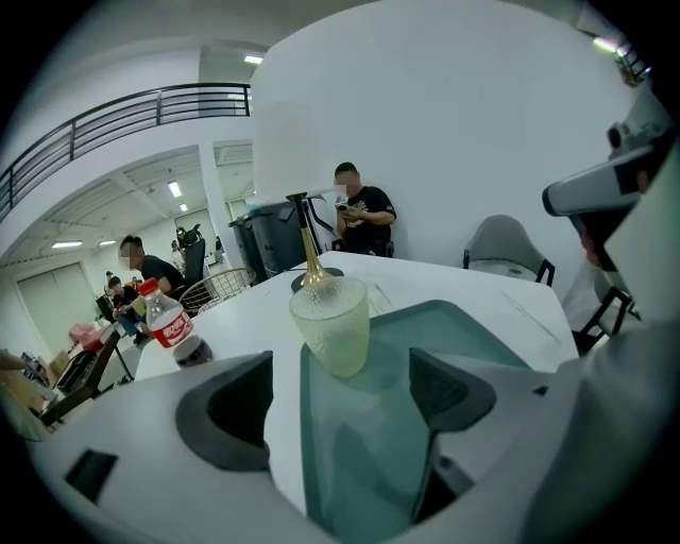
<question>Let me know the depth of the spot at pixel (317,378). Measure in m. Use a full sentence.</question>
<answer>From the lens, the spot at pixel (317,378) is about 0.178 metres away.</answer>
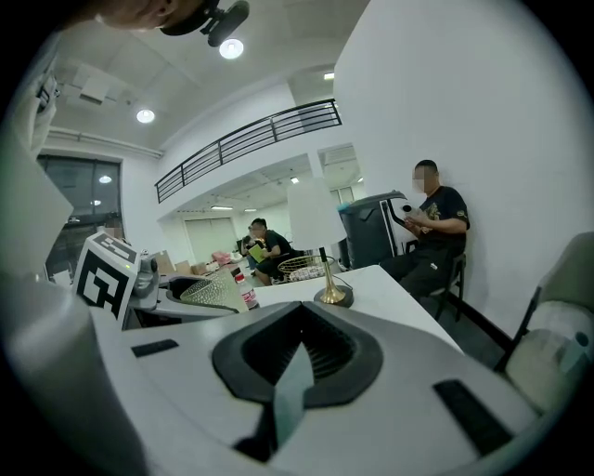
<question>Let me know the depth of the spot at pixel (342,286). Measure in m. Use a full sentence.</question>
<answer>From the lens, the spot at pixel (342,286) is about 0.461 metres away.</answer>
